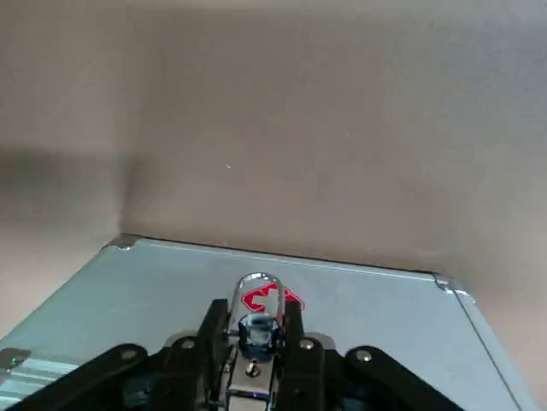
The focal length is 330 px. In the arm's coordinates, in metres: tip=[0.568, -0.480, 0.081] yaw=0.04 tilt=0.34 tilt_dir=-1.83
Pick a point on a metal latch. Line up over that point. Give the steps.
Metal latch: at (258, 330)
Spot straight below the gripper: (257, 317)
Gap right in the image ≈ 0.005 m
Gap up in the image ≈ 0.013 m (measured in the arm's xy plane; from this camera angle, the point appears below the landing spot)
Image right, in the arm's axes = (cos(yaw), sin(yaw)) = (cos(0.04), sin(0.04)) = (0.999, 0.040)
Image up, in the arm's axes = (-sin(yaw), cos(yaw)) = (-0.040, 0.999)
Move = gap right × image right + gap up × image up = 0.005 × (0.999, 0.040) + 0.013 × (-0.040, 0.999) = (0.004, 0.013) m
Goal = tip + move = (0.568, -0.480) + (0.004, 0.013) = (0.572, -0.467) m
Distance to move = √(0.004² + 0.013²) = 0.014 m
Already lined up (within 0.02 m)? 0.014 < 0.02, so yes
